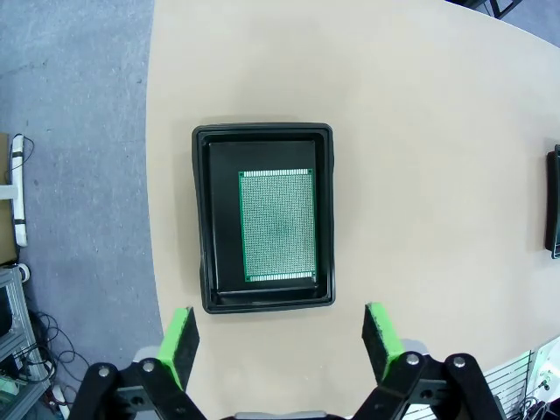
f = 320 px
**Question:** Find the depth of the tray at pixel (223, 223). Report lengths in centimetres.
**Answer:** 33.1

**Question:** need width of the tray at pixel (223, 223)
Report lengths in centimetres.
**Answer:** 13.2

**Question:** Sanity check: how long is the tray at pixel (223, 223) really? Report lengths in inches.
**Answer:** 7.5

